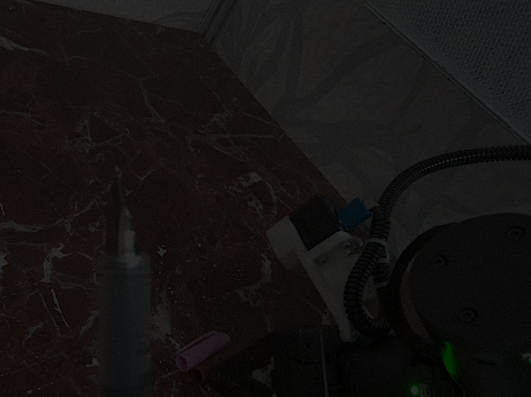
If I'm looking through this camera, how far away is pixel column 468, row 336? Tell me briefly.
The depth of pixel column 468, row 336 is 19.7 cm.
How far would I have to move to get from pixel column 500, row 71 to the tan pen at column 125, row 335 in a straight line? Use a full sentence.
From pixel column 500, row 71 to the tan pen at column 125, row 335 it is 71.7 cm.
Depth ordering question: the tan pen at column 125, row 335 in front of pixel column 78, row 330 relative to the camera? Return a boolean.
True
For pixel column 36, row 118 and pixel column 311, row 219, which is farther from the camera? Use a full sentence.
Looking at pixel column 36, row 118 and pixel column 311, row 219, the one further back is pixel column 36, row 118.
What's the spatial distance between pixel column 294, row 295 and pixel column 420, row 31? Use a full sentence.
The Euclidean distance from pixel column 294, row 295 to pixel column 420, row 31 measures 37.3 cm.
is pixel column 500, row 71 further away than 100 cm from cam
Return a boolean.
False
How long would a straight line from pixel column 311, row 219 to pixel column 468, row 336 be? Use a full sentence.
The distance separating pixel column 311, row 219 and pixel column 468, row 336 is roughly 13.9 cm.
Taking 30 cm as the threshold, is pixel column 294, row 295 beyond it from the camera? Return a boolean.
True
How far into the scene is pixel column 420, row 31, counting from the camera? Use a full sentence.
Relative to the camera, pixel column 420, row 31 sits at a depth of 67.4 cm.
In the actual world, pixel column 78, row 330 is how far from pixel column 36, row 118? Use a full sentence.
distance from pixel column 78, row 330 to pixel column 36, row 118 is roughly 22.6 cm
